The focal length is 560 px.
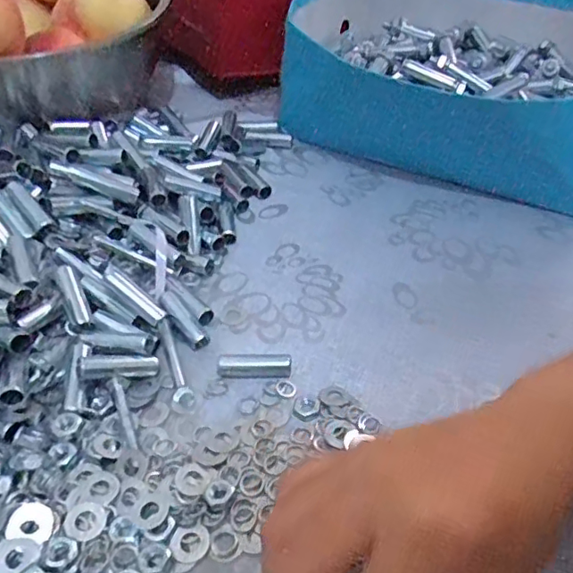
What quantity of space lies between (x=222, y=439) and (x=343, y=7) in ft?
1.439

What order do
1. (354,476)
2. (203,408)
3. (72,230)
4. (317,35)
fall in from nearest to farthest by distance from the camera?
(354,476)
(203,408)
(72,230)
(317,35)

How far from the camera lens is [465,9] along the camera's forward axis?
558mm

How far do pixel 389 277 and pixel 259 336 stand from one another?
98mm

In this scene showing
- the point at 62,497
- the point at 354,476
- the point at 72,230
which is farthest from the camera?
the point at 72,230

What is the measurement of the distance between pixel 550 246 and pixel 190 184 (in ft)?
0.852

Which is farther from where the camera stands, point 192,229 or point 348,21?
point 348,21

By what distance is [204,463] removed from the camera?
27.0cm

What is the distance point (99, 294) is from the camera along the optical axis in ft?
1.113

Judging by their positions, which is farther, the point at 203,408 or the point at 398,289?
the point at 398,289

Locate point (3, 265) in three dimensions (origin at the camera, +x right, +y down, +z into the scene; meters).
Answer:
(-0.153, -0.011, 0.329)

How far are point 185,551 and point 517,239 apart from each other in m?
0.297

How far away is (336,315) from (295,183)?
149mm

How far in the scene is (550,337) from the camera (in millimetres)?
317

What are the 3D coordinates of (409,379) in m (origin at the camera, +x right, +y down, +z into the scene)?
(0.068, 0.051, 0.300)

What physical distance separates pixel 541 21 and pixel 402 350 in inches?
15.34

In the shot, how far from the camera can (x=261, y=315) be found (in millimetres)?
345

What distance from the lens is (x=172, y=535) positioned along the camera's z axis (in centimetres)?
24.5

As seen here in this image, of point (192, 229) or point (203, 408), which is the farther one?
point (192, 229)

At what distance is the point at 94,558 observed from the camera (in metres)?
0.240

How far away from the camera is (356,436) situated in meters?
0.272

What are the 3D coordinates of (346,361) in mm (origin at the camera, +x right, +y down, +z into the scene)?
(35, 42, 314)

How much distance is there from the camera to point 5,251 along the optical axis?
0.333m
